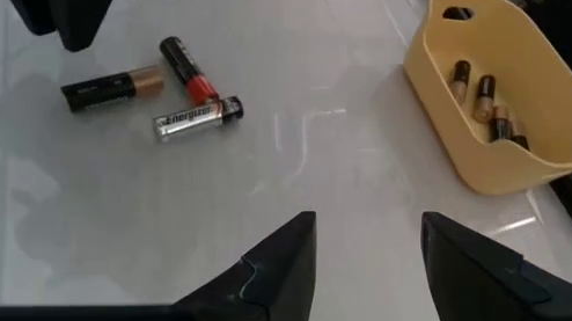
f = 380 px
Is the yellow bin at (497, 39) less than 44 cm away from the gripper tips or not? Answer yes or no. Yes
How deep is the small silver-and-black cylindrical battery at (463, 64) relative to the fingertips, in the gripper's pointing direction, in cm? 22.8 cm
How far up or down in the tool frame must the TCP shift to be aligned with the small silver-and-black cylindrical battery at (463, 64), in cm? 2.3 cm up
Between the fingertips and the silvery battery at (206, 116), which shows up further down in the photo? The fingertips
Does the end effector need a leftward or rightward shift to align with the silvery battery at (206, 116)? Left
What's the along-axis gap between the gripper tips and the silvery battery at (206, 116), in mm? 108 mm
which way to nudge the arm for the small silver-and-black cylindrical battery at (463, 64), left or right Right
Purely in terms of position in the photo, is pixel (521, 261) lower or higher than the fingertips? Lower
